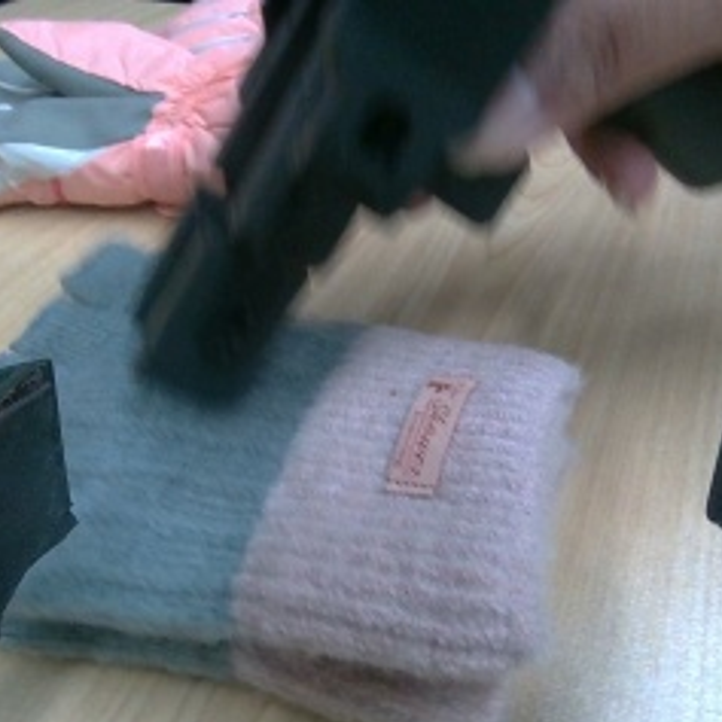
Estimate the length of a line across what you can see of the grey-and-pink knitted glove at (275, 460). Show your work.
Physical size ≈ 8.3 cm
Opposite edges: (220, 679), (309, 327)
Apparent size = √((309 - 220)² + (679 - 327)²) = 363 px
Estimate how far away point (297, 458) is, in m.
0.135
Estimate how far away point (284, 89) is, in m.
0.150
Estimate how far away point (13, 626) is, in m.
0.136
